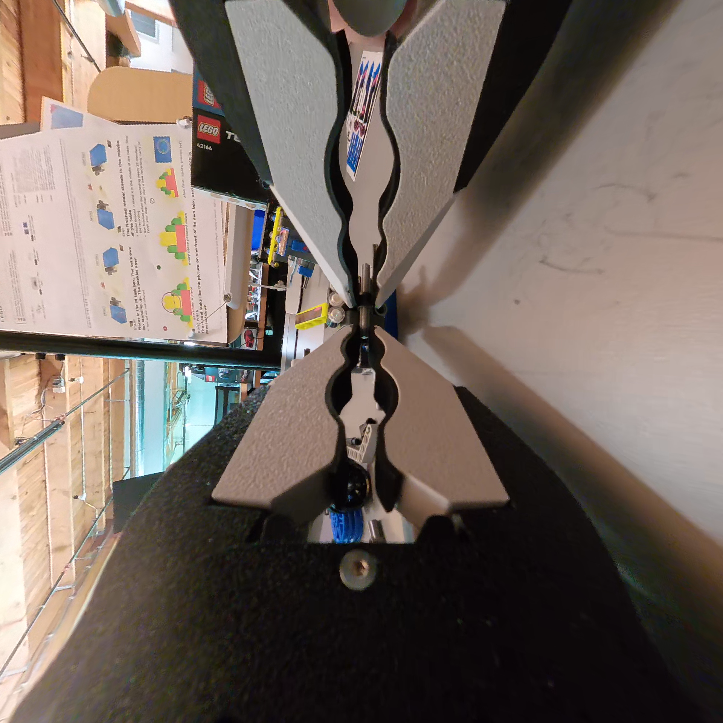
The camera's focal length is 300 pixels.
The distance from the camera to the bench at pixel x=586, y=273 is 8.3cm.
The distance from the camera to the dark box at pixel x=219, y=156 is 30.5cm.
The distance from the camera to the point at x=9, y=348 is 67.2cm.
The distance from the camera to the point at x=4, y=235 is 47.5cm.
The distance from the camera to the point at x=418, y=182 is 9.6cm.
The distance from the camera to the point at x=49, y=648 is 420.9cm.
